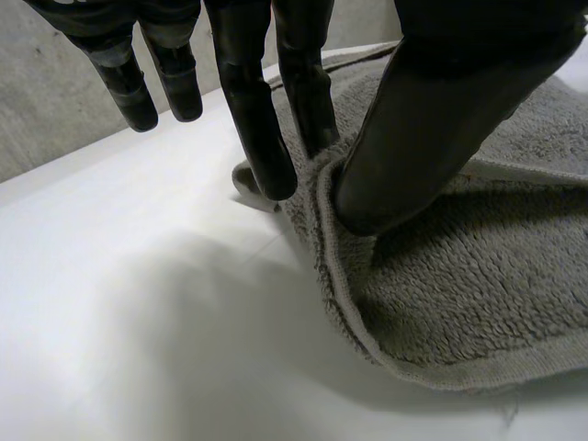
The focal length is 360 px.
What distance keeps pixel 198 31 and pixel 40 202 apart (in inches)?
18.60

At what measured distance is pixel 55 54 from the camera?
559mm

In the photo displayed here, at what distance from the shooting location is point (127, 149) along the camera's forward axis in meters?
0.541

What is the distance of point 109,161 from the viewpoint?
51.1 centimetres

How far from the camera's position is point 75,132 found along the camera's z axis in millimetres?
600

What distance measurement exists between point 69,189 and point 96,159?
96 mm

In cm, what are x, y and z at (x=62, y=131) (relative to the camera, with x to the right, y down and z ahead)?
(-38.1, -15.1, 58.7)

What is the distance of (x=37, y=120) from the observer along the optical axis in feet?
1.835

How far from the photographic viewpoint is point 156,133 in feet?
1.908

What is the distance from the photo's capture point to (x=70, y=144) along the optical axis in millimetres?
598

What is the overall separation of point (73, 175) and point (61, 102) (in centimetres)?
16.9

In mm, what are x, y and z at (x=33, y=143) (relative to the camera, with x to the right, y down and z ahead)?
(-411, -126, 562)

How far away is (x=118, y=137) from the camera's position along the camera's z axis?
0.612 meters

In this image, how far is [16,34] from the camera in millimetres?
521

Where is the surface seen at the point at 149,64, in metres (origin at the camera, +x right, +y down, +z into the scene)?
(-0.269, -0.294, 0.662)
